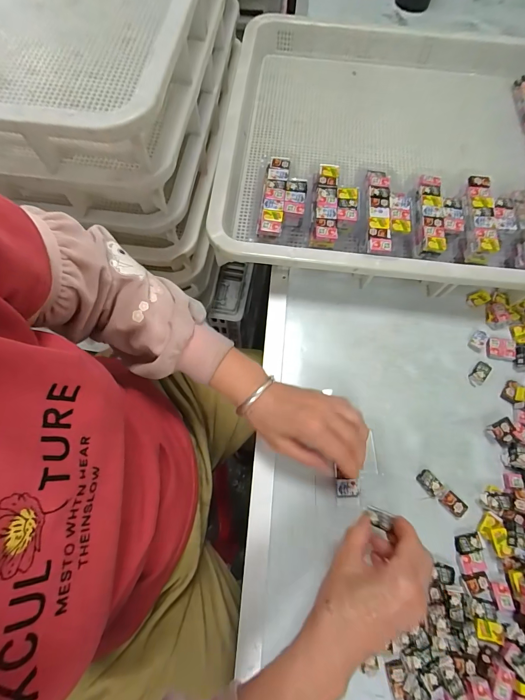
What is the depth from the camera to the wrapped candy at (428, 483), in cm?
37.7
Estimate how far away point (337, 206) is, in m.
0.418
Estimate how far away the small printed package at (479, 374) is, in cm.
42.2
